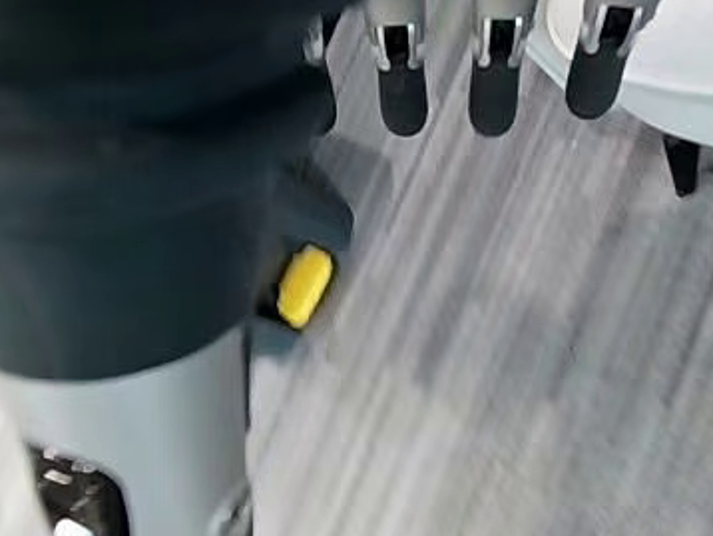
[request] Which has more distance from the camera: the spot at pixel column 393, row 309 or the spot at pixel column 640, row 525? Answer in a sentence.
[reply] Between the spot at pixel column 393, row 309 and the spot at pixel column 640, row 525, the one that lies farther from the camera is the spot at pixel column 393, row 309.
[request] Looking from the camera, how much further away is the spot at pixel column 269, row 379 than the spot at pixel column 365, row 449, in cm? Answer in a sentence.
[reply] With the spot at pixel column 365, row 449 set to zero depth, the spot at pixel column 269, row 379 sits at 15.5 centimetres.
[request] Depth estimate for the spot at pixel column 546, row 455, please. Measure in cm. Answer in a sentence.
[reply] The spot at pixel column 546, row 455 has a depth from the camera of 70.8 centimetres.
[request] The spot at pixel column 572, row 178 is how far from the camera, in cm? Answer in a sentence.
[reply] Along the camera's viewing axis, the spot at pixel column 572, row 178 is 79.0 centimetres out.
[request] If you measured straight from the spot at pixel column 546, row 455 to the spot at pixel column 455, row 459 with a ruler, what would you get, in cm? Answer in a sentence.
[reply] Measured in 3D, the distance from the spot at pixel column 546, row 455 to the spot at pixel column 455, row 459 is 11.9 centimetres.
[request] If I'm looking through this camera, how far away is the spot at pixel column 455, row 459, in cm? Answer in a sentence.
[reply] Relative to the camera, the spot at pixel column 455, row 459 sits at a depth of 77.9 centimetres.
